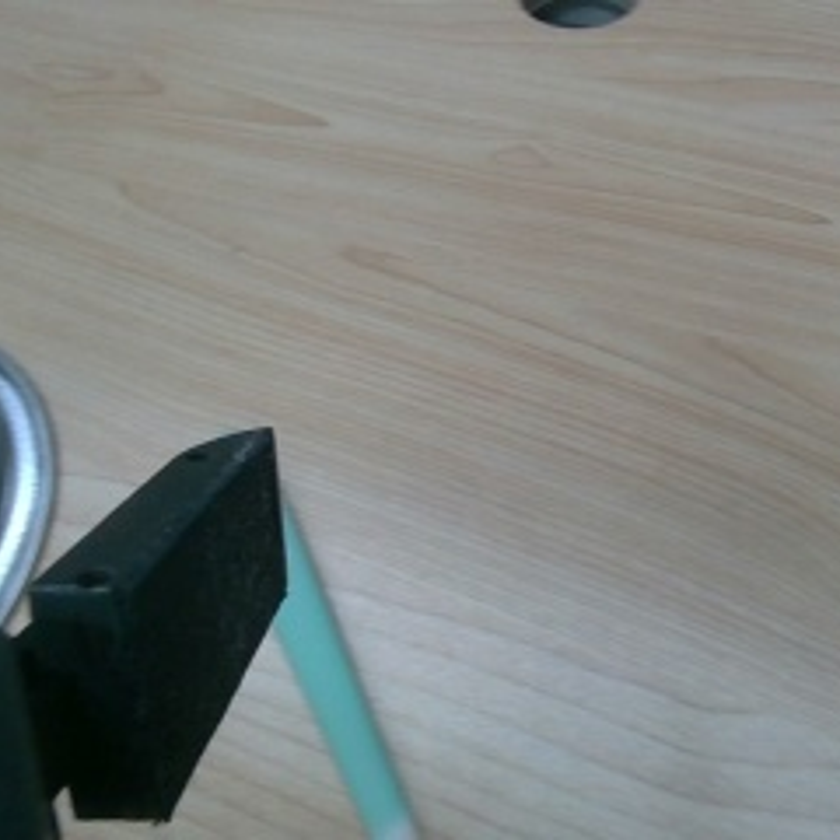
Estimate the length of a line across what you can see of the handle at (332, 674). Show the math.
Actual span ~ 1.3 cm
Endpoints: (300, 688), (355, 666)
Apparent span = sqrt((355 - 300)**2 + (688 - 666)**2) = 59 px
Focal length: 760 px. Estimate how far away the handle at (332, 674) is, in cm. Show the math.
Depth = focal length * actual span / apparent span = 760 * 1.3 / 59 = 16.7 cm
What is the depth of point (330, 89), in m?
0.282
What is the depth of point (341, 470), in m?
0.201
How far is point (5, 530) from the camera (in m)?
0.196
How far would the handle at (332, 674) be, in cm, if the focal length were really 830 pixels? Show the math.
Depth = focal length * actual span / apparent span = 830 * 1.3 / 59 = 18.3 cm
